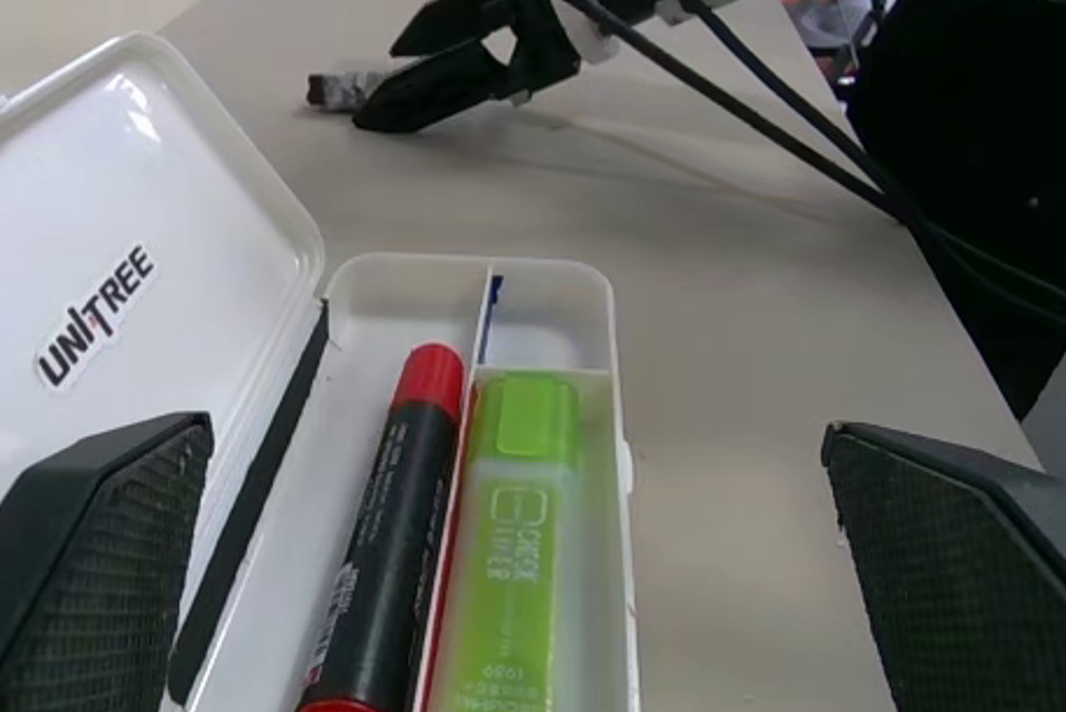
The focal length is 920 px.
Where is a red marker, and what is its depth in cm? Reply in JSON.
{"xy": [381, 563], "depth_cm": 17.2}
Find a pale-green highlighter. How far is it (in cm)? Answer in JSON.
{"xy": [514, 587], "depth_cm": 17.1}
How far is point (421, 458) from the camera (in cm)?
19.9
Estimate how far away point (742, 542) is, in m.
0.20
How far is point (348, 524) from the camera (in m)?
0.20
